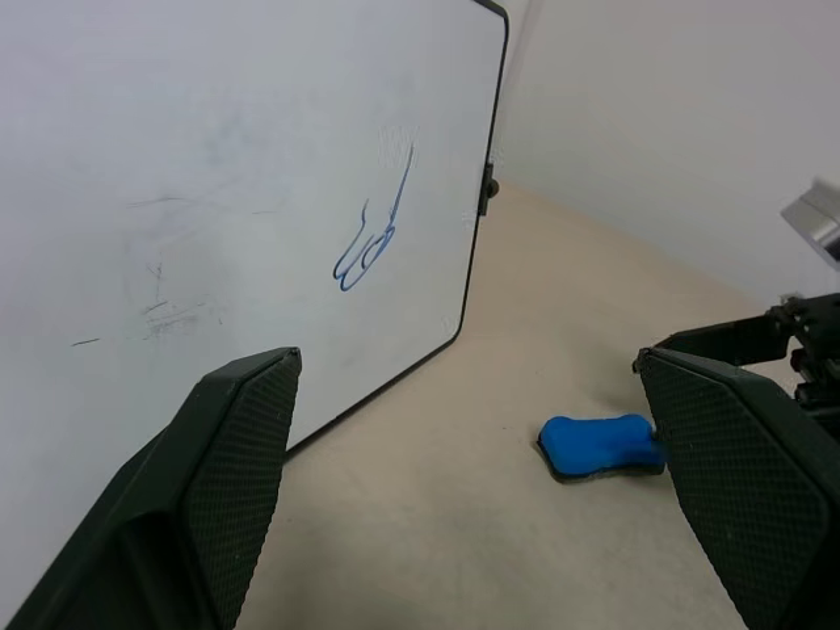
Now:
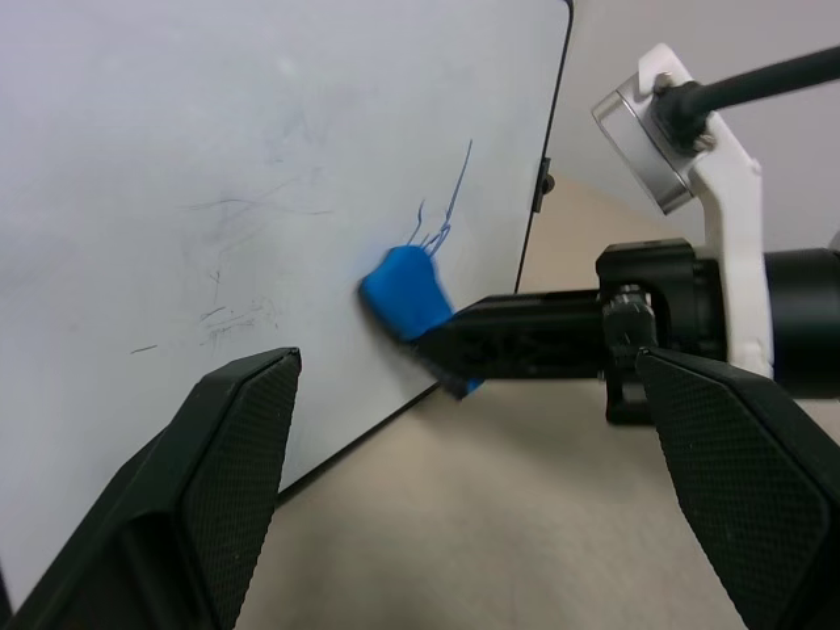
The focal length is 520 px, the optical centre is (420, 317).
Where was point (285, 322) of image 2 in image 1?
[230, 318]
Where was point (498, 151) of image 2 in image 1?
[440, 156]
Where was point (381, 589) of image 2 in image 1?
[331, 578]
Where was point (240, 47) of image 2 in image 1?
[176, 54]
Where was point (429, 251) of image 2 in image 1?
[375, 251]
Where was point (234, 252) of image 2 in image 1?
[175, 249]
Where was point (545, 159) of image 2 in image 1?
[488, 165]
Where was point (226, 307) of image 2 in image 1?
[169, 302]
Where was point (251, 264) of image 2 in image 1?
[193, 261]
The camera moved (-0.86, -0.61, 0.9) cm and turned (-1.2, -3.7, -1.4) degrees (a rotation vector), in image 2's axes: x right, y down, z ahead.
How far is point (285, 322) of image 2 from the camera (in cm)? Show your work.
In image 1: (230, 318)
Lens distortion: small
Corrected for the turn = (230, 318) rotated by (1.2, 3.7, 1.4) degrees = (267, 303)
Disparity in y = 303 - 322 = -19 px
Pixels from centre = 303 - 317 = -14 px
Depth = (focal length * move down - pixels from centre * move ahead) / disparity = (520 * (-0.61) - (-14) * 0.9) / (-19) = (-317.2 - (-12.6)) / (-19) = -304.6 / (-19) = 16.0 cm
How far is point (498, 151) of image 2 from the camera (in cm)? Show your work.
In image 1: (440, 156)
Lens distortion: small
Corrected for the turn = (440, 156) rotated by (1.2, 3.7, 1.4) degrees = (478, 144)
Disparity in x = 478 - 498 = -20 px
Pixels from centre = 478 - 420 = 58 px
Depth = (focal length * move right - pixels from centre * move ahead) / disparity = (520 * (-0.86) - 58 * 0.9) / (-20) = (-447.2 - 52.2) / (-20) = -499.4 / (-20) = 25.0 cm
